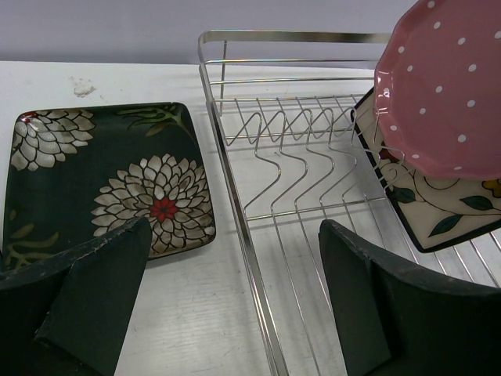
Turning the camera which way, left or right, would fail to move the black floral square plate @ (102,180) toward the centre of the frame? Answer: right
Should a planner that only sees the left half of the picture be able to grasp the black floral square plate @ (102,180)? Answer: yes
